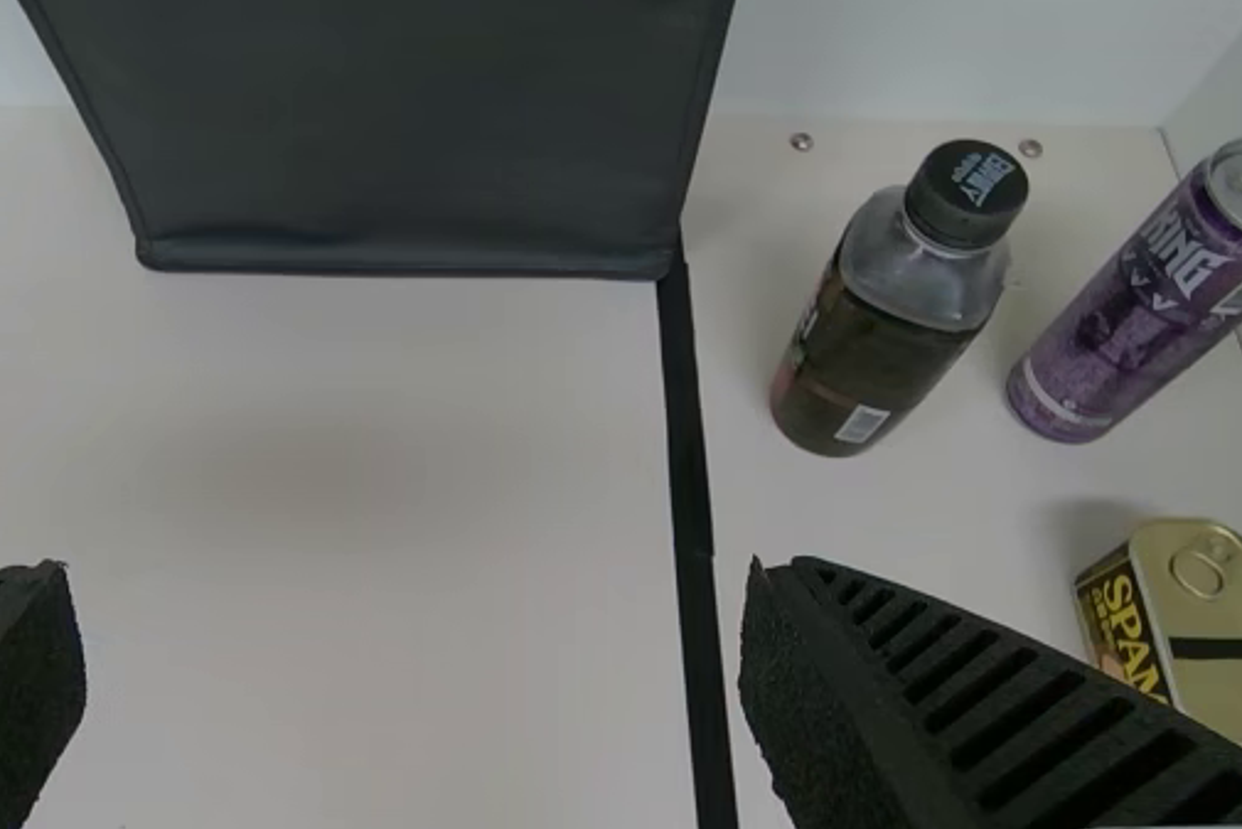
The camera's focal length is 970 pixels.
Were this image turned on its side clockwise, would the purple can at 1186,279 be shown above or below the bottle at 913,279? below
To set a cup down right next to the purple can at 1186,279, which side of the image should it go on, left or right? right
